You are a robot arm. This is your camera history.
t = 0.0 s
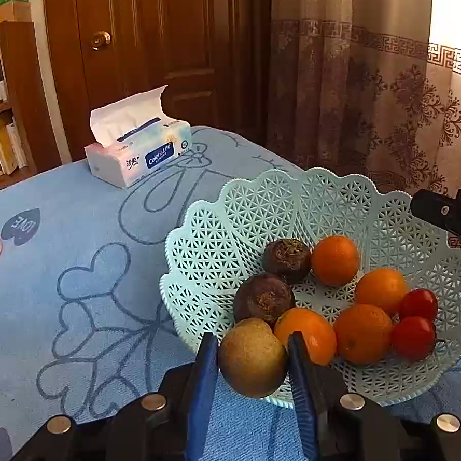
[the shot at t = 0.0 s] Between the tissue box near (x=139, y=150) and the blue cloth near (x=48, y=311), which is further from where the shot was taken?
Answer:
The tissue box
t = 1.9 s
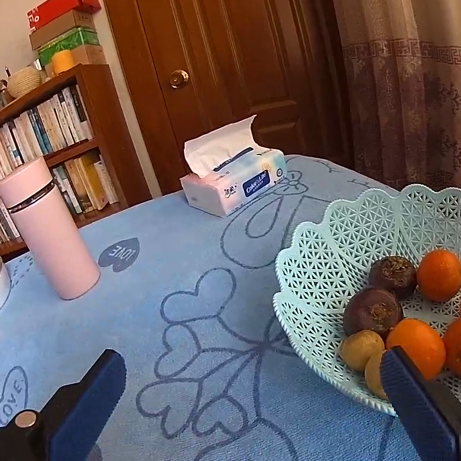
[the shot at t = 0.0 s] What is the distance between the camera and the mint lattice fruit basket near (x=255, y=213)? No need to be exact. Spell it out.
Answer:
Two hundred seventy-seven millimetres
